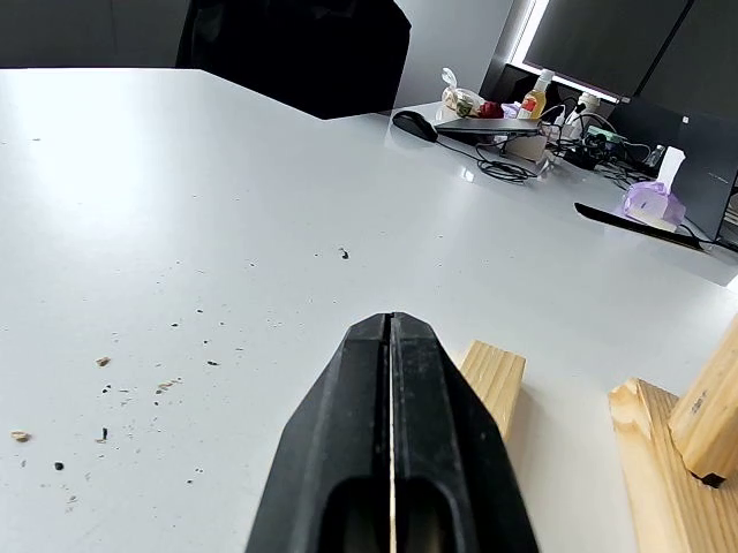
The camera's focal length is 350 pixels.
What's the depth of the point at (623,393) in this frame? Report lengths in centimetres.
22.6cm
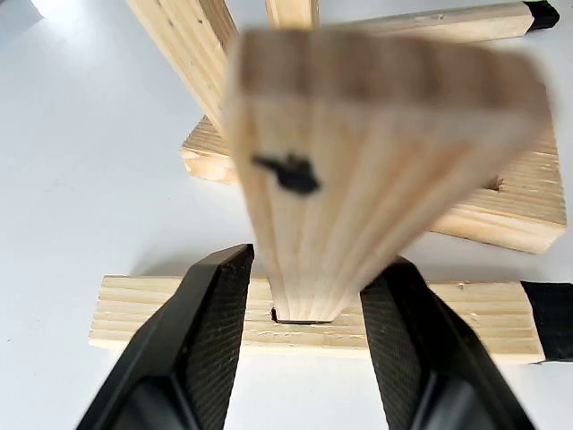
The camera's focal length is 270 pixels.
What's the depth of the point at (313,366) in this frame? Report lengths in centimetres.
12.6cm
